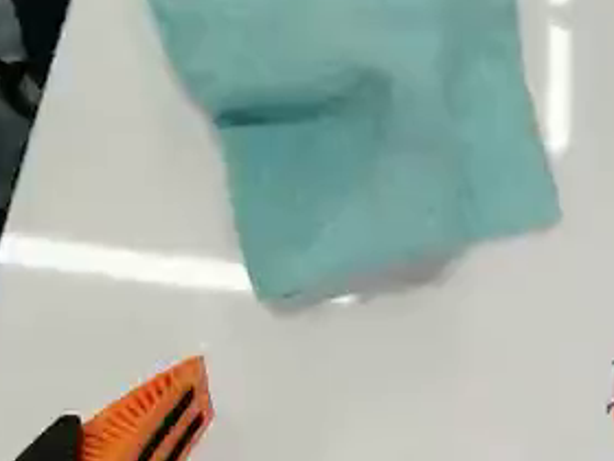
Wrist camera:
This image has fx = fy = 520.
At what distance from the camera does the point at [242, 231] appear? Maybe 24.8 centimetres.
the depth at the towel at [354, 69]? It's 24.4 centimetres away.
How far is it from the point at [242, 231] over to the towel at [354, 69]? Straight line: 9.0 centimetres.
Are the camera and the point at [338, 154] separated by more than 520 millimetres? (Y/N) N
